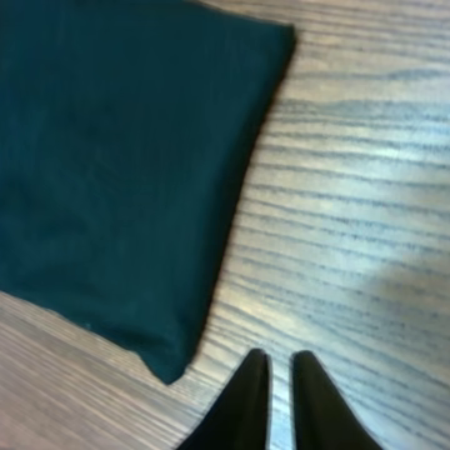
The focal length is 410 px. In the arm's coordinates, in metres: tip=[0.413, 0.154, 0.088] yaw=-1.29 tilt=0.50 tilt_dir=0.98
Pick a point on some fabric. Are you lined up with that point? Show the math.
Fabric: pixel (80, 105)
Where the gripper would land: (349, 288)
Gap right in the picture ≈ -0.154 m
Gap up in the picture ≈ 0.094 m
Picture right, in the arm's axes = (cos(yaw), sin(yaw)) = (cos(-1.29), sin(-1.29)) = (0.277, -0.961)
Picture up, in the arm's axes = (-sin(yaw), cos(yaw)) = (0.961, 0.277)
Move = gap right * picture right + gap up * picture up = -0.154 * (0.277, -0.961) + 0.094 * (0.961, 0.277) = (0.048, 0.174) m
New position = tip + move = (0.413, 0.154) + (0.048, 0.174) = (0.461, 0.328) m
Length of the move = sqrt(0.048^2 + 0.174^2) = 0.180 m
Lined up (within 0.02 m)? 0.180 >= 0.02, so no
